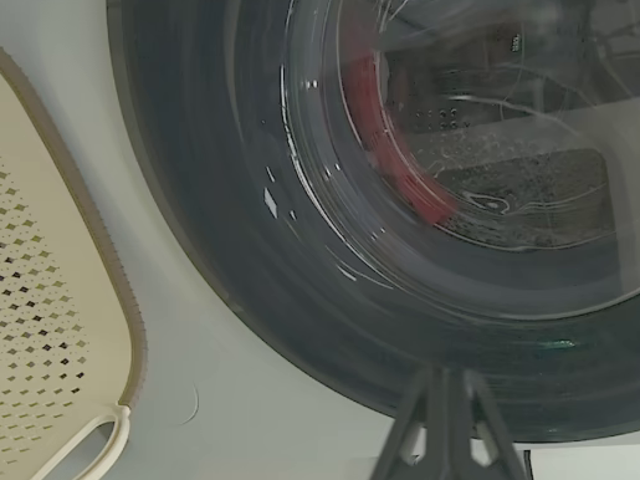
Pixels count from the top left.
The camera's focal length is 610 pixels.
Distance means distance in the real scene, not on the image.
Q1. How long would a straight line from the point at (50, 156) to the point at (358, 24) be?
A1. ~22.0 centimetres.

Q2. The point at (295, 138) — depth?
A2. ~41.0 centimetres.

Q3. Camera distance of the point at (1, 143)?
A3. ~44.0 centimetres.

Q4. What distance is the point at (358, 24) from the camera at?
A4. ~38.4 centimetres.

Q5. I'd like to know the distance between the point at (87, 290) and the point at (88, 124).
A5. ~11.6 centimetres.

Q6. Please report the distance between the lens and the point at (192, 318).
A6. ~49.1 centimetres.

Q7. How far back from the lens is the point at (87, 290)?
A7. ~47.1 centimetres.

Q8. Is the camera more than 22 centimetres away from the point at (88, 124)? True or false?
A8. True.

